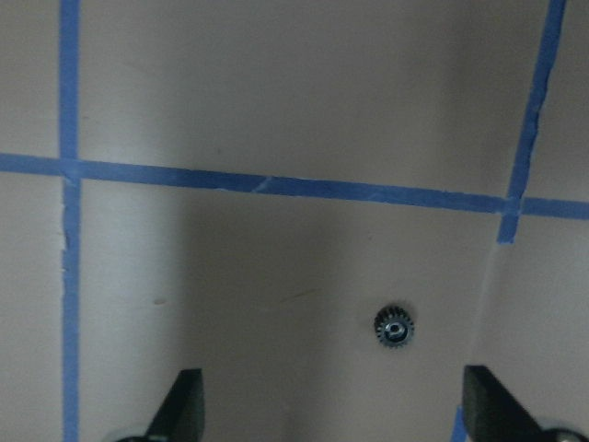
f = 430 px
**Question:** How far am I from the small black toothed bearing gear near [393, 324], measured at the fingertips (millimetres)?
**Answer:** 97 millimetres

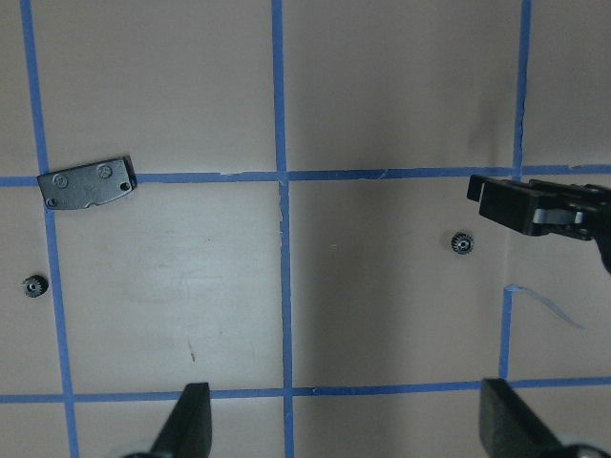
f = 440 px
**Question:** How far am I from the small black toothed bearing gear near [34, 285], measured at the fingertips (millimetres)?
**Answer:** 422 millimetres

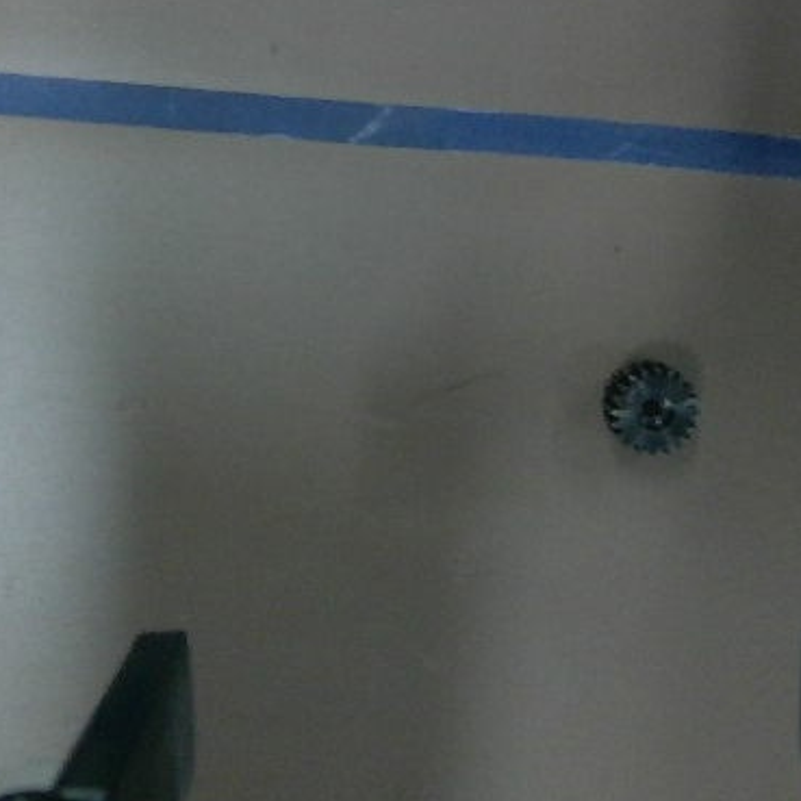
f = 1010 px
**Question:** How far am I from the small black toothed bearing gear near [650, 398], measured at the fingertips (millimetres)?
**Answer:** 102 millimetres

